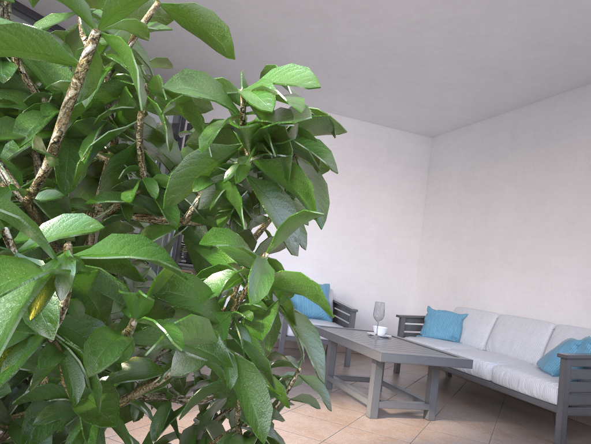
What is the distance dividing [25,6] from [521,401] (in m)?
5.70

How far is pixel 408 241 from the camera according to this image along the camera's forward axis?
6645 millimetres

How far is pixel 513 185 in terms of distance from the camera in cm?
527

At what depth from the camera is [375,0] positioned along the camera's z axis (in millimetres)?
3682

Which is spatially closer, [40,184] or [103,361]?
[103,361]

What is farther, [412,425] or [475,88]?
[475,88]

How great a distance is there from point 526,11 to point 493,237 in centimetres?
252

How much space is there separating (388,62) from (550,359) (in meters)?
2.82

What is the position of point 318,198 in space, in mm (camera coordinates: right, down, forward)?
(14, -15, 315)

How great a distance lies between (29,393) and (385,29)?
13.8ft

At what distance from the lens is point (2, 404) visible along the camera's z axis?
14.1 inches

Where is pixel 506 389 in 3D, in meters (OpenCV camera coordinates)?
(1.59, 1.26, 3.86)

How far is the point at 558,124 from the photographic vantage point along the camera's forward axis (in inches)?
191

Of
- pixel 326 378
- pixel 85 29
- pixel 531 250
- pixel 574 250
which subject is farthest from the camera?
pixel 531 250

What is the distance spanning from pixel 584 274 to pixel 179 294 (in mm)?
4777

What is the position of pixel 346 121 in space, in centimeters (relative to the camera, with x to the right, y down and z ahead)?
(63, -126, 643)

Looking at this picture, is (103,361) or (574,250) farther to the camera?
(574,250)

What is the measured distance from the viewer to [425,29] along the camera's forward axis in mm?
4000

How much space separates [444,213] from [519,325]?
2007mm

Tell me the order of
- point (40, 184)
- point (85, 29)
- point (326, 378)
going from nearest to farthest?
point (40, 184), point (85, 29), point (326, 378)

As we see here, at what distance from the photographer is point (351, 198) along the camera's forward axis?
21.0ft

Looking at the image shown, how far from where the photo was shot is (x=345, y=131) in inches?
12.6

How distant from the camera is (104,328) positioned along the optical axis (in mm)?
218
